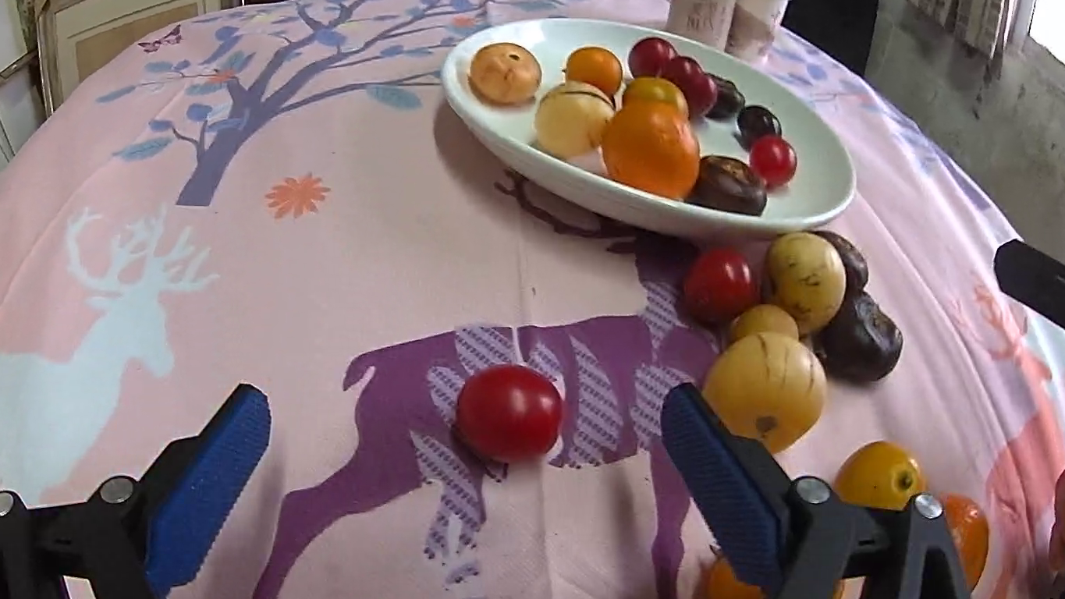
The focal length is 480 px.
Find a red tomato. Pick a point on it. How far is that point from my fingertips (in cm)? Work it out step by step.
Where the fingertips would meet: at (463, 381), depth ≈ 13.1 cm
Red tomato: at (508, 416), depth ≈ 12.6 cm
Forward = object depth - fingertip depth = 12.6 - 13.1 = -0.5 cm
Right of the fingertips ≈ 1.2 cm
Down from the fingertips ≈ 0.9 cm
Straight-line distance = √(forward² + right² + down²) = √((-0.5)² + 1.2² + 0.9²) = 1.6 cm
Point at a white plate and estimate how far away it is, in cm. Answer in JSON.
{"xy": [820, 191], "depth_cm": 21.5}
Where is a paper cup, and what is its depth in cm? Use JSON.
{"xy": [759, 12], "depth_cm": 36.7}
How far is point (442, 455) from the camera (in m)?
0.140
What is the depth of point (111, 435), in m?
0.130
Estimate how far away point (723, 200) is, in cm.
19.5
